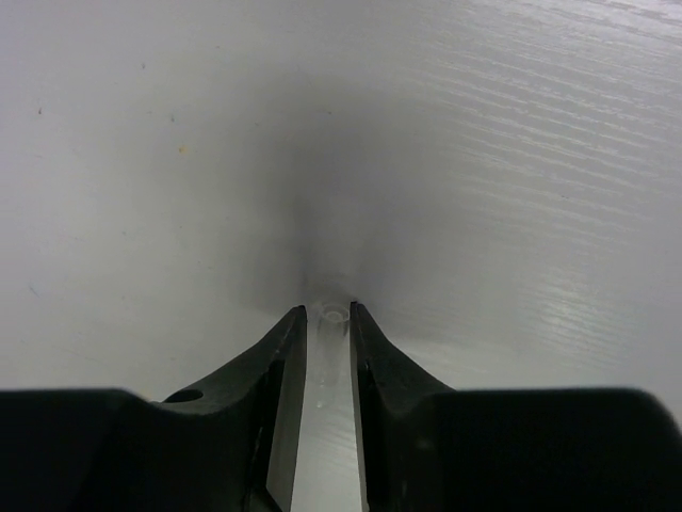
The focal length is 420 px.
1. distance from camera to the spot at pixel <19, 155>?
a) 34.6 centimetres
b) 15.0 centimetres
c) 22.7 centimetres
b
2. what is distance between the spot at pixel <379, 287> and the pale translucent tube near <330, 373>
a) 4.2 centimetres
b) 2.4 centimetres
a
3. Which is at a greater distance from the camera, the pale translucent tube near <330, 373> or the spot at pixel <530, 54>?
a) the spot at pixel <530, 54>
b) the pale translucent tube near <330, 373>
b
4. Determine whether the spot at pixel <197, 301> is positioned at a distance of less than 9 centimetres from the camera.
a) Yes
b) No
b
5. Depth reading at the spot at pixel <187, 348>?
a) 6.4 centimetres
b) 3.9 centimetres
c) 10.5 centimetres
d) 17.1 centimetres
d
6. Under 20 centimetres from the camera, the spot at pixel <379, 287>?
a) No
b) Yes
b
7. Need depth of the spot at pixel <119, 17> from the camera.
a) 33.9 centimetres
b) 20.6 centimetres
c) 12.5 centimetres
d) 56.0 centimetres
c
